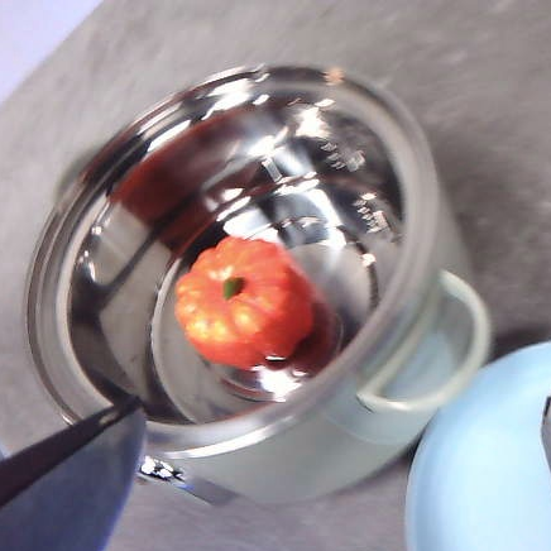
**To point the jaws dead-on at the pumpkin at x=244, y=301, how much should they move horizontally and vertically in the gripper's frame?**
left: 2.2 inches, down: 1.6 inches

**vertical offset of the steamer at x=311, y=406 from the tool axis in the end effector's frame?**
down: 2.2 inches

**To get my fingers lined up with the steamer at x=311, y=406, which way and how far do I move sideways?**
left: 0.6 inches

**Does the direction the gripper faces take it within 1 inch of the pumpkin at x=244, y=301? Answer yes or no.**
no

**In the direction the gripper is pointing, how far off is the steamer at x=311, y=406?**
about 3.6 inches

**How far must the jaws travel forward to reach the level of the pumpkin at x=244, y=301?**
about 7.1 inches

